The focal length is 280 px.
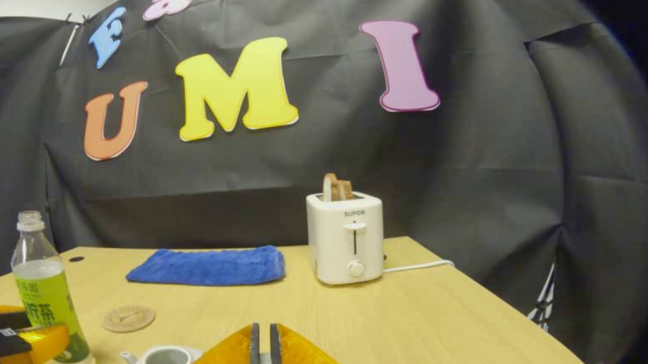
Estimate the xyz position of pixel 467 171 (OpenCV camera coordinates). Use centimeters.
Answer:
(38.6, -4.2, 64.0)

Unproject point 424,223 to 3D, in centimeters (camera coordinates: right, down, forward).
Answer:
(28.0, 12.0, 69.6)

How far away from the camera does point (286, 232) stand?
27.71 inches

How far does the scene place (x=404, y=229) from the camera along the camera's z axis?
0.718 m

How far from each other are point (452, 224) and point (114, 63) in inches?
53.28

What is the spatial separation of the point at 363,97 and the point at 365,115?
53mm

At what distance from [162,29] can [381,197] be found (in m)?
1.023

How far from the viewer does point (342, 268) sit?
0.454 metres

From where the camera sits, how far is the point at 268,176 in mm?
696

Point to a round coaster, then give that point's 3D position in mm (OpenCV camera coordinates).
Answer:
[129, 318], at (-292, 238, 280)

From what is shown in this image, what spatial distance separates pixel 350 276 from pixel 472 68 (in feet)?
2.285

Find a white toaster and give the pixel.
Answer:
(345, 237)

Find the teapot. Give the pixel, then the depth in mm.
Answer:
[161, 363], 148 mm

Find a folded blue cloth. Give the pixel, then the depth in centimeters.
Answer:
(208, 266), 51.8 centimeters

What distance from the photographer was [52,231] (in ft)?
2.227

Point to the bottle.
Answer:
(44, 294)

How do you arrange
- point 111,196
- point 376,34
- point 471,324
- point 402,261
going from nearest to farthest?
point 471,324 < point 402,261 < point 376,34 < point 111,196

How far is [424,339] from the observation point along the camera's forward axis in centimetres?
26.3

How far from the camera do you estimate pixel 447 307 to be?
335 millimetres

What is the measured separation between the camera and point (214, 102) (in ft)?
2.338

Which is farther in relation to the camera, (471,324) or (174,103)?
(174,103)

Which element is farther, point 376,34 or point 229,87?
point 229,87
